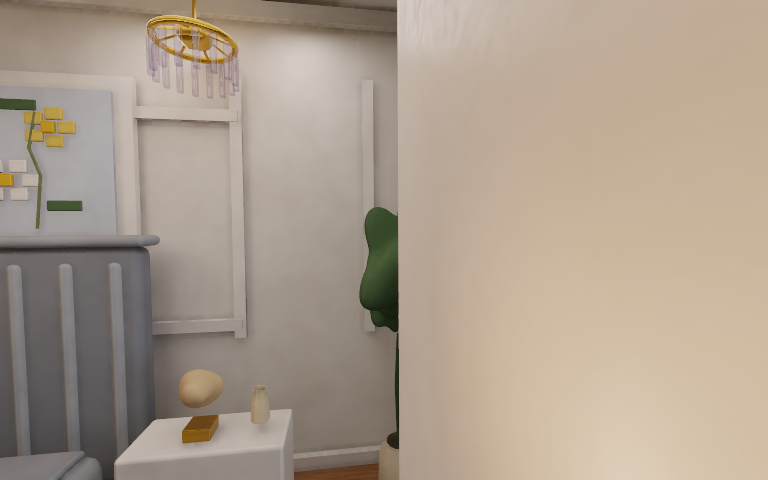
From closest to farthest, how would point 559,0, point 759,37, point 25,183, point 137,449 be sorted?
point 759,37 < point 559,0 < point 137,449 < point 25,183

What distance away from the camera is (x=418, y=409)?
41.9 cm

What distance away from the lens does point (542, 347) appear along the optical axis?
16.2 centimetres

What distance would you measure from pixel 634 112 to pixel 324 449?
8.573 feet

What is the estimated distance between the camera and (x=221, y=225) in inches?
81.68

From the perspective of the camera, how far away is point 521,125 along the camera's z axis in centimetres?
17.8

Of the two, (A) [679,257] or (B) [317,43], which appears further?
(B) [317,43]

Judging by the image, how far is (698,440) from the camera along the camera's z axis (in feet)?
0.30

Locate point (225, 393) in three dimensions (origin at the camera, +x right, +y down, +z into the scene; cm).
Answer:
(-101.9, 98.7, 212.0)

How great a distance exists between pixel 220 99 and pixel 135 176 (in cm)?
68.1

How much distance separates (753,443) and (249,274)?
7.378 ft

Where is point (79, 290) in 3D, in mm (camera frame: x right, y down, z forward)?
(-1594, 264, 1726)

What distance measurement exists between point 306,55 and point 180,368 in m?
2.14

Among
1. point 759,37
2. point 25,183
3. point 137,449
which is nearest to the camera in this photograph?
point 759,37

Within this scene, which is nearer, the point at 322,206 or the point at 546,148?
the point at 546,148

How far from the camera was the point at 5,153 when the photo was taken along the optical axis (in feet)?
6.01

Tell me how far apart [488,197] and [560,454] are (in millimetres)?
144

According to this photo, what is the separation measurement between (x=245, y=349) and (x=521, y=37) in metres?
2.32

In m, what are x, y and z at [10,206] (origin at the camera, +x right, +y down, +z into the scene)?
(-2.092, -0.188, 1.846)

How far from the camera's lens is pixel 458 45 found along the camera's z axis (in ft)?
0.88

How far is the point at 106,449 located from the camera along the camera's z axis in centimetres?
177.5

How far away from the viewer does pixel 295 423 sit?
219.0 cm

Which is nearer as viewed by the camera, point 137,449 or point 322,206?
point 137,449
